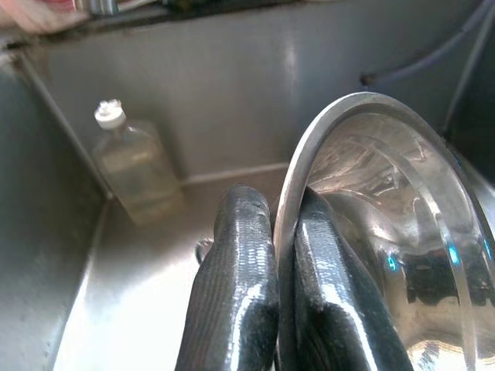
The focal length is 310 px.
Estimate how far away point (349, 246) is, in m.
0.067
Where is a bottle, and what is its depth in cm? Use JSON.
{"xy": [133, 162], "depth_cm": 33.4}
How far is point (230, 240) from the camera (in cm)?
6.5
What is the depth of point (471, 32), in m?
0.336
